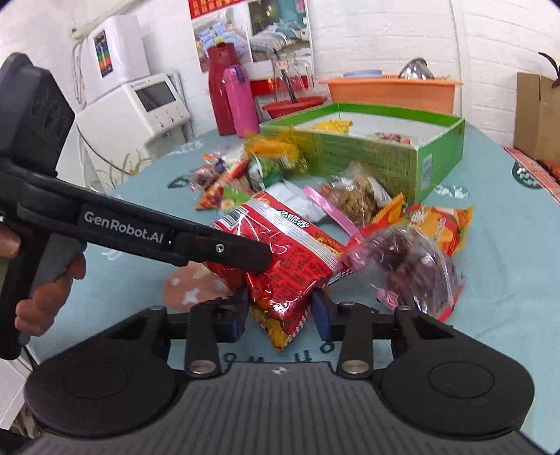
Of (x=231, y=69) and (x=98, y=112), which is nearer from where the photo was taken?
(x=231, y=69)

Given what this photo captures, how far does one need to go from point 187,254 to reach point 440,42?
82.5cm

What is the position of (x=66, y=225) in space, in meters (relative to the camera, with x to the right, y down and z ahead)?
(-0.081, -0.001, 0.074)

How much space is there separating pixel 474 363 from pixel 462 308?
0.437 feet

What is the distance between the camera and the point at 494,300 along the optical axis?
0.140 m

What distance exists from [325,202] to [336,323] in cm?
17.7

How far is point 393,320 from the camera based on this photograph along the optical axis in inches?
3.15

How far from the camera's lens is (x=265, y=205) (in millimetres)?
170

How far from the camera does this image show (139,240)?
0.299ft

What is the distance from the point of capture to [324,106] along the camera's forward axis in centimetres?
47.9

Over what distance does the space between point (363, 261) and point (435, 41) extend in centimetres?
75.5

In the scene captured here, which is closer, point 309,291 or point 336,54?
point 309,291

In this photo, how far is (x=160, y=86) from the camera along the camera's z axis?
0.757 m

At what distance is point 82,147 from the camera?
85.7cm

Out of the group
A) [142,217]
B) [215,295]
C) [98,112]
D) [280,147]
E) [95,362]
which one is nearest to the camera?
[95,362]

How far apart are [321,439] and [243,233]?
130 mm

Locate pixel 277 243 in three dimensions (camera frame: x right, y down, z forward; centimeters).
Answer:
(-0.2, 0.9, 15.0)

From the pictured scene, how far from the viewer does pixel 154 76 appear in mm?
733

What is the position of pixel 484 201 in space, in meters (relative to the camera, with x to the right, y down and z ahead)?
(0.242, -0.031, 0.239)

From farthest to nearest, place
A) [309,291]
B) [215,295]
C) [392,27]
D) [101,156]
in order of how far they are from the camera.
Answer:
[101,156]
[392,27]
[215,295]
[309,291]

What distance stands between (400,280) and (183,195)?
35.7cm

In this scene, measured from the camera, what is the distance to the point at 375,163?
0.874ft

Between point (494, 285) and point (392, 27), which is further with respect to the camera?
point (392, 27)
